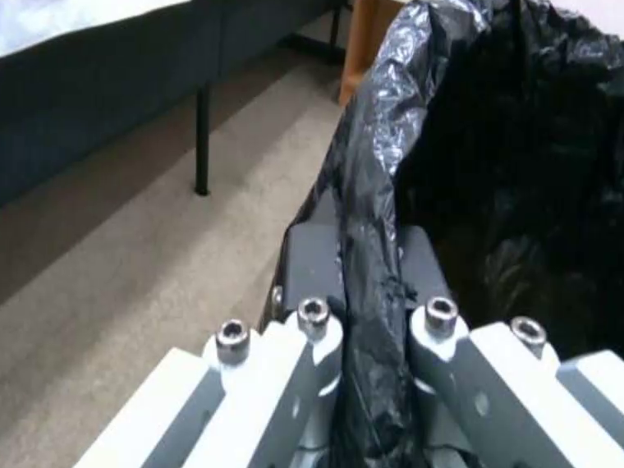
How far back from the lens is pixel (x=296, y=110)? Close to 1.199 m.
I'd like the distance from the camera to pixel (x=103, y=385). It's about 0.495 m away.
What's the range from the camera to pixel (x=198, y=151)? That's 0.783 m.
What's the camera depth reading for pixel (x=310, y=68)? Maybe 1.505 m.
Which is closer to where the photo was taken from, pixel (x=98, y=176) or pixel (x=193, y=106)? Pixel (x=98, y=176) is nearer the lens.
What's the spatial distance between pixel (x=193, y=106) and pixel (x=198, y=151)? roughly 0.341 m
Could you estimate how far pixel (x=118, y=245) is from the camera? 0.663 m, roughly.
